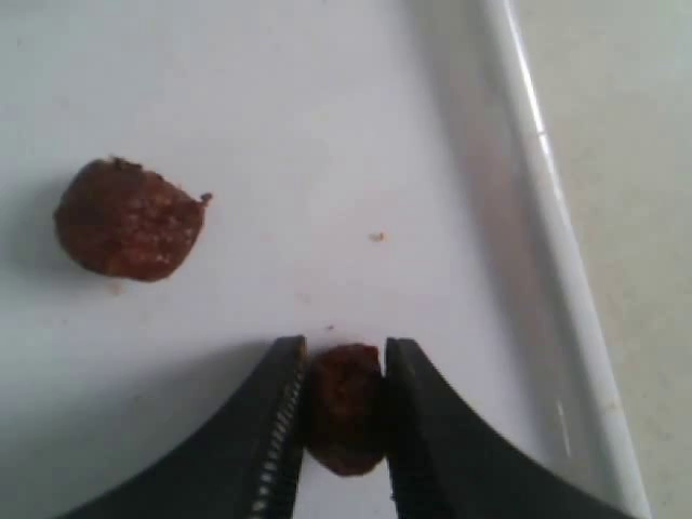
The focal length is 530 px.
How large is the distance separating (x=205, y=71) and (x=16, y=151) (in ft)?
0.140

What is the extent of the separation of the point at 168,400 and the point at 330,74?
8.3cm

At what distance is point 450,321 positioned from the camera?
0.429ft

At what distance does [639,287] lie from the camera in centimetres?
13.9

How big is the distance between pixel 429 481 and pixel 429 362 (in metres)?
0.030

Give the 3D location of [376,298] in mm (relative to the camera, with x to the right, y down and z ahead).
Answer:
(8, 15, 127)

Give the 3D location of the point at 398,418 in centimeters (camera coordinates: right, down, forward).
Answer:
(1.0, 3.5, 10.2)

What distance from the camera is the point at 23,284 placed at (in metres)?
0.116

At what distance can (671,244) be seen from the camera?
138 millimetres

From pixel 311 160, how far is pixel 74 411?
0.078 meters

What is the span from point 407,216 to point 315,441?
0.176 feet

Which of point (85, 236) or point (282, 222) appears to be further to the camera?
point (282, 222)

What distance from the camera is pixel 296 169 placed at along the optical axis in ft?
0.396

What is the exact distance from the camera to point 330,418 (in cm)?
10.8

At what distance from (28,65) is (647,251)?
15.0 cm

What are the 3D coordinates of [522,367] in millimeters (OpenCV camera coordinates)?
(45, 33, 135)

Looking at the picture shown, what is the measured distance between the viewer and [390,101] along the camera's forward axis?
0.122 meters

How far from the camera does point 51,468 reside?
12.2 centimetres

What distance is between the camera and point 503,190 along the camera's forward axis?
0.126 meters
